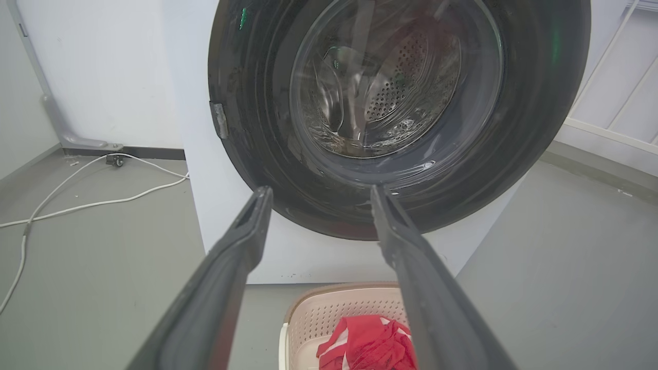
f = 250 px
Input: The spot at (287, 173) from the spot at (527, 270), distance? Answer in cm.
Output: ~86.6 centimetres.
Input: Is the spot at (462, 45) located more distant from the camera compared to the spot at (224, 197)?
Output: No.
Input: Can you tell if the spot at (349, 329) is more than 100 centimetres away from the camera?
Output: No.
Input: Depth estimate for the spot at (287, 173), please. Answer in cm.
Output: ~41.1 centimetres.
Input: closer to camera: the spot at (527, 270) or the spot at (416, 36)?
Output: The spot at (416, 36).
Input: depth from camera for the spot at (247, 99)
Answer in cm.
Output: ~33.8 centimetres.
Input: Compute the norm of the vector from the spot at (247, 99) to the spot at (349, 329). Answer in cm.
Output: ~44.7 centimetres.
Input: If you measured straight from the spot at (462, 45) to the spot at (416, 36) with a ruler, what would you get? Answer in cm.
Output: ~6.9 centimetres.
